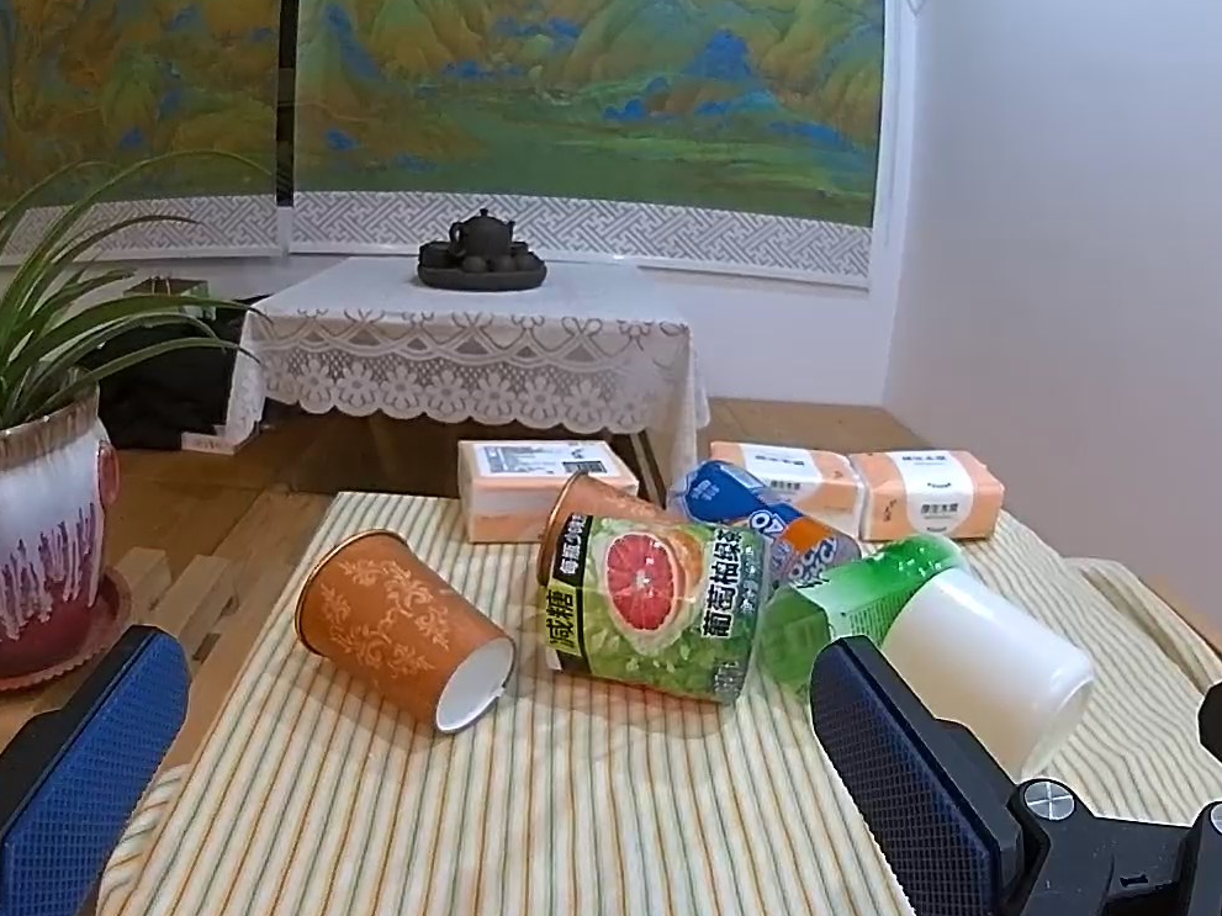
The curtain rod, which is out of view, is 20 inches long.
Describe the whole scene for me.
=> A table with a striped cloth holds paper cups lying on their sides, some bottles and packs of tissues, with blue-padded gripper jaws in the foreground. Behind it, a dark tea set sits on a table with a white lace cloth, below a large landscape painting in greens and blues. A potted plant with long green leaves stands on the left.
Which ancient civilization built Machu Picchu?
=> Machu Picchu was built by the Inca.
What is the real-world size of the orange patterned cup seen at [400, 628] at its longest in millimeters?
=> 105
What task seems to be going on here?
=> Picking up or tidying tabletop items
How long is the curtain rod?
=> The curtain rod is 20 inches long.
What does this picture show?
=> It shows a gripper in front of a striped cloth scattered with cups, bottles and tissue packs, with a tea set and a landscape painting in the background.
